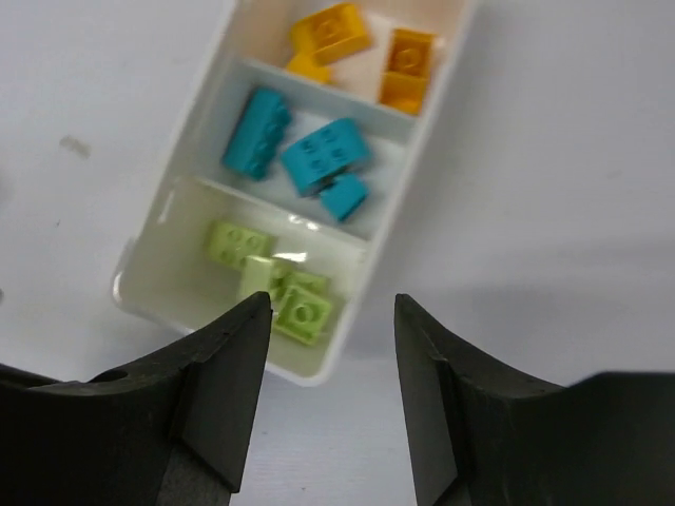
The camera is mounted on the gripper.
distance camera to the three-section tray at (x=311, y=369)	9.7 in
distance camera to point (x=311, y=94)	11.4 in
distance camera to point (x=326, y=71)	11.9 in
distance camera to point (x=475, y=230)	12.7 in
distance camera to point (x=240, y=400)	4.2 in
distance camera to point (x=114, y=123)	13.8 in
